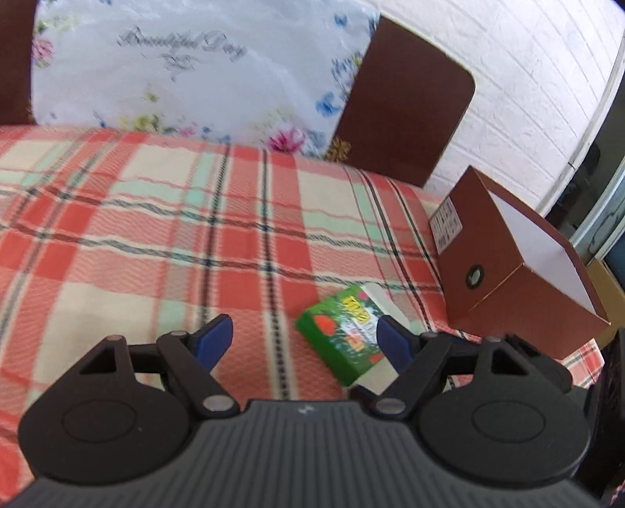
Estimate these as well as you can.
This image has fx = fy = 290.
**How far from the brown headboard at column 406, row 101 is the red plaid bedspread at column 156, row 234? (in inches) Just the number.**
14.8

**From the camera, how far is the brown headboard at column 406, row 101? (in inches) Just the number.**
14.7

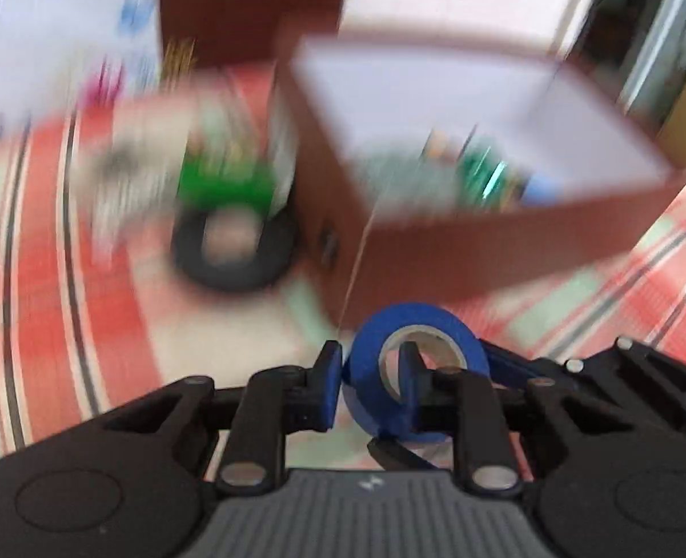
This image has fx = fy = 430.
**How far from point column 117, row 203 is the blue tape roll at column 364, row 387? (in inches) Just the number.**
7.8

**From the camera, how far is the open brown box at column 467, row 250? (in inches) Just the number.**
7.6

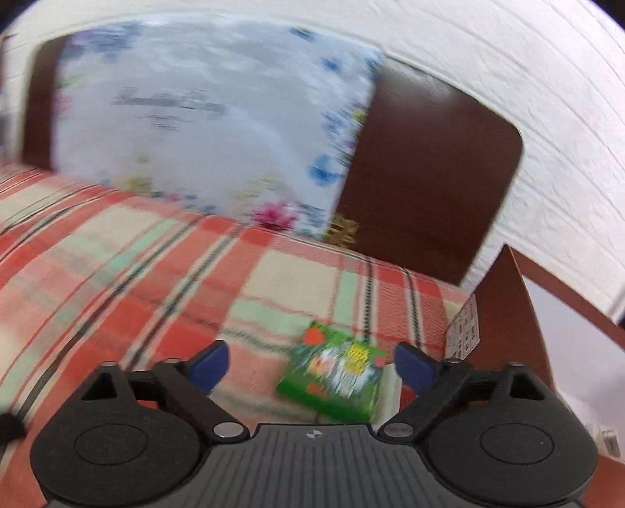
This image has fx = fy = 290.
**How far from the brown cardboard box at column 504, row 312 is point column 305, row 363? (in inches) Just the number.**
5.0

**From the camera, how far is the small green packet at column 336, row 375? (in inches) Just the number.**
6.5

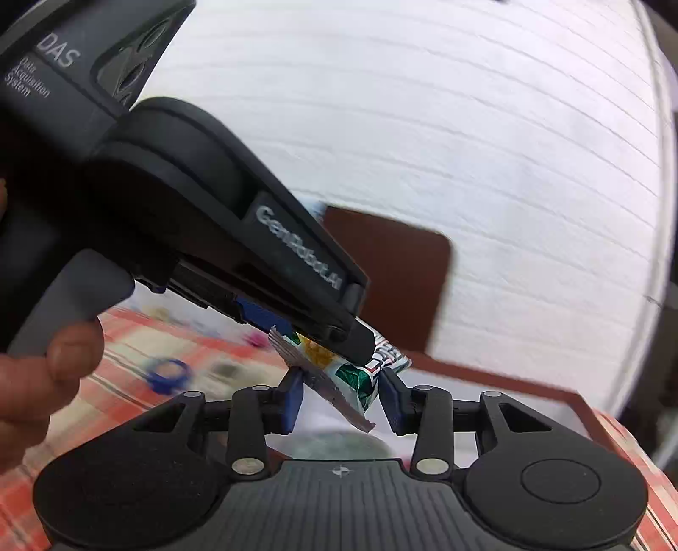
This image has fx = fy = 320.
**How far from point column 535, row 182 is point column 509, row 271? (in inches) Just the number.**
6.3

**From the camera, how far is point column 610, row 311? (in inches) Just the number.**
17.6

